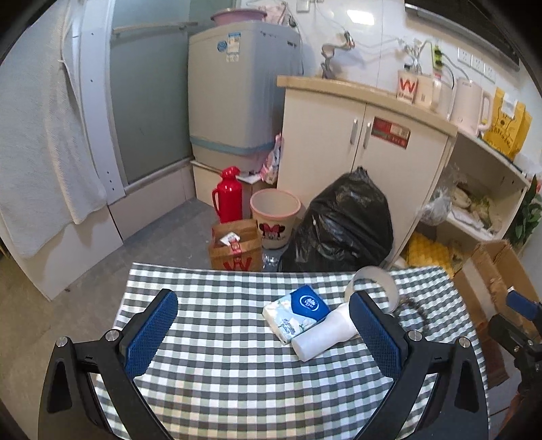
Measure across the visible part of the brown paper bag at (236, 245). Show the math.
Physical size ≈ 18.4 cm
Endpoints: (209, 247), (261, 245)
Apparent size = √((261 − 209)² + (247 − 245)²) = 52 px
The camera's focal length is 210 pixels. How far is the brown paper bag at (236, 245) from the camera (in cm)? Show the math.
Distance = focal length × physical size / apparent size = 210 × 18.4 / 52 = 74.3 cm
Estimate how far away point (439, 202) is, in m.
0.585
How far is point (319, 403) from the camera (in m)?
0.165
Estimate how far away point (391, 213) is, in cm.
76.3
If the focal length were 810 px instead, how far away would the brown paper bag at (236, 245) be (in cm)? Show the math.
Distance = focal length × physical size / apparent size = 810 × 18.4 / 52 = 286.6 cm
